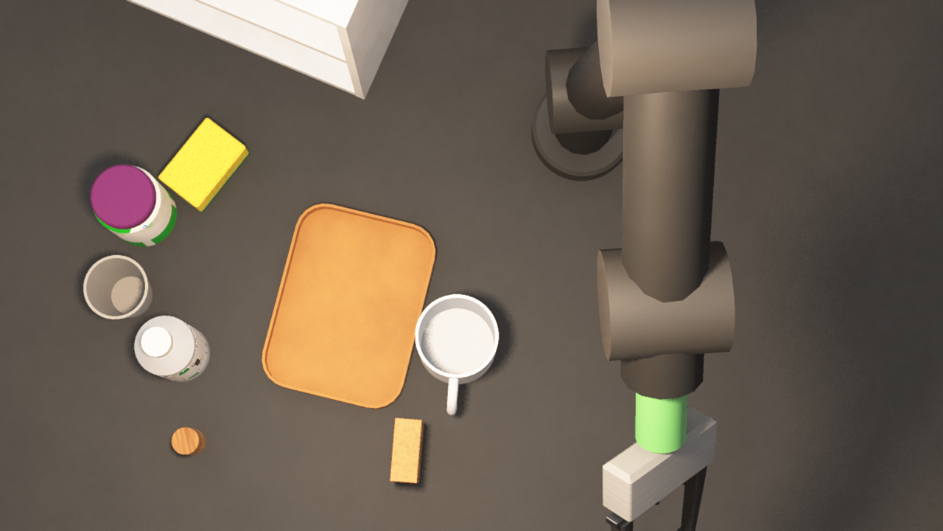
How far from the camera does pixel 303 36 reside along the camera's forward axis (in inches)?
63.18

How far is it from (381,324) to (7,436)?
0.427 m

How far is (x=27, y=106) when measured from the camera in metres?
1.739

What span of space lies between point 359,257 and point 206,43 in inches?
11.96

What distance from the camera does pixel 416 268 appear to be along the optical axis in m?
1.712

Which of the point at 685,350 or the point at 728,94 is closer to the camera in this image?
the point at 685,350

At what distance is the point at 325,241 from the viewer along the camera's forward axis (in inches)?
67.55

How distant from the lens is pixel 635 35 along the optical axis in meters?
0.972

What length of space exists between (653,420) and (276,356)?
60.4 centimetres

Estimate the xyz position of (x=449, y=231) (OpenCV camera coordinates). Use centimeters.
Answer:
(-2.4, -3.8, 172.1)

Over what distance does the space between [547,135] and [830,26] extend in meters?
0.355

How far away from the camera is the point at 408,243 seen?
1.716 meters

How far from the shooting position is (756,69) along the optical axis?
1.749 meters

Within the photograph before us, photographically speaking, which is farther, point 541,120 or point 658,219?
point 541,120

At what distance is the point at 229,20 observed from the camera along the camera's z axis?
1744mm

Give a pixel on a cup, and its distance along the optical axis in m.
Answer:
(117, 287), 1.707 m

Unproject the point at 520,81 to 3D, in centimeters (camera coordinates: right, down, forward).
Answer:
(5.6, -20.9, 174.6)

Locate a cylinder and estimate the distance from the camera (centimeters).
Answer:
[188, 441], 164.3 centimeters

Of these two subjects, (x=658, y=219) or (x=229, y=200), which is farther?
(x=229, y=200)
